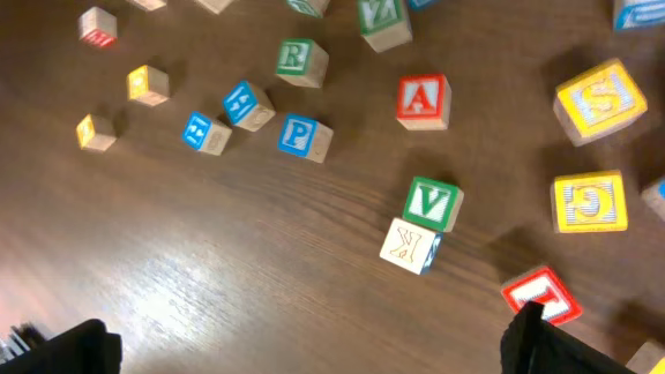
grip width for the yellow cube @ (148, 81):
42 millimeters
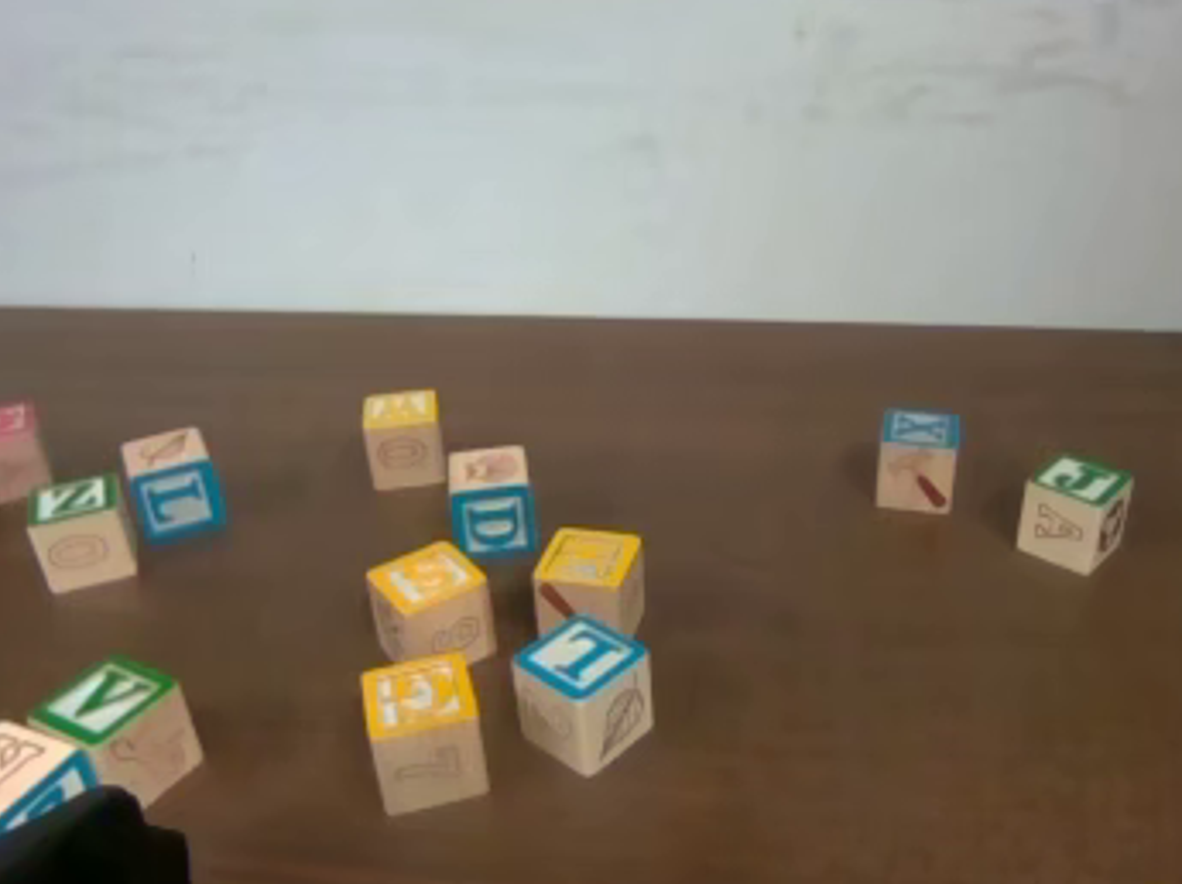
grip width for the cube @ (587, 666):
44 millimeters
